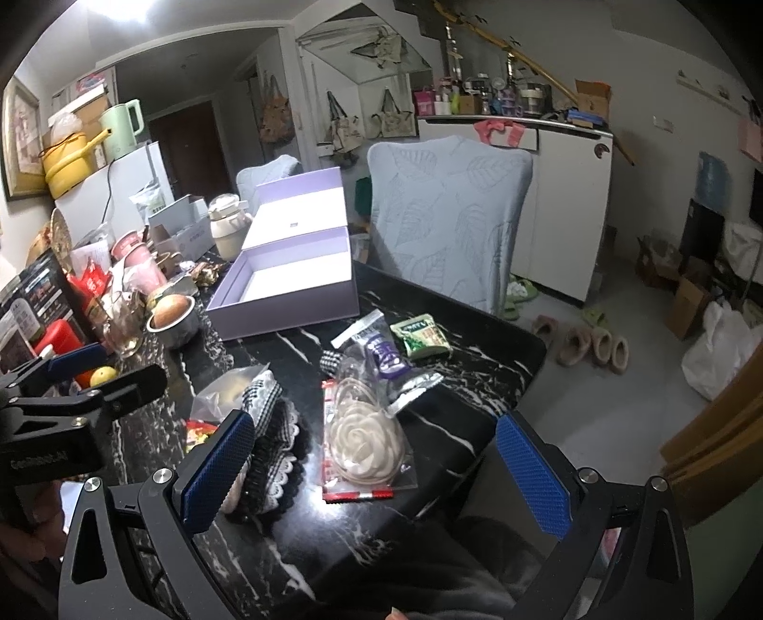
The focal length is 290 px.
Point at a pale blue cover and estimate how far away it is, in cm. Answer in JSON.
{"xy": [448, 199], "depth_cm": 61.8}
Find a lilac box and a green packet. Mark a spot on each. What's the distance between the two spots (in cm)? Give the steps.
Lilac box: pixel (290, 276), depth ≈ 52.9 cm
Green packet: pixel (422, 338), depth ≈ 34.6 cm
Gap across the image ≈ 24.1 cm
Depth gap = 52.9 - 34.6 = 18.3 cm
Total distance = sqrt(gap across the image^2 + depth gap^2) = sqrt(24.1^2 + 18.3^2) = 30.3 cm
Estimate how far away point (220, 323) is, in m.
0.39
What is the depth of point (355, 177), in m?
2.21
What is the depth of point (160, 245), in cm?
63.4
